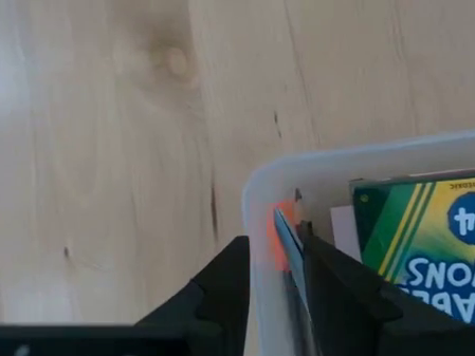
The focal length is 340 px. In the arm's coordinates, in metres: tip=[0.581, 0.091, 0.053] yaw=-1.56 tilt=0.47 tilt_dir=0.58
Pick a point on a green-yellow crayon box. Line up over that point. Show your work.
Green-yellow crayon box: pixel (474, 236)
Going straight down, the gripper lands at: (293, 238)
Error right in the picture ≈ 0.058 m
Error up in the picture ≈ 0.004 m
Picture right, in the arm's axes = (cos(yaw), sin(yaw)) = (cos(-1.56), sin(-1.56)) = (0.011, -1.000)
Picture up, in the arm's axes = (-sin(yaw), cos(yaw)) = (1.000, 0.011)
Move = error right × picture right + error up × picture up = 0.058 × (0.011, -1.000) + 0.004 × (1.000, 0.011) = (0.005, -0.058) m
Target = tip + move = (0.581, 0.091) + (0.005, -0.058) = (0.586, 0.033) m
Distance to move = √(0.005² + (-0.058)²) = 0.058 m
Lined up to begin with (within 0.02 m)? 0.058 ≥ 0.02, so no
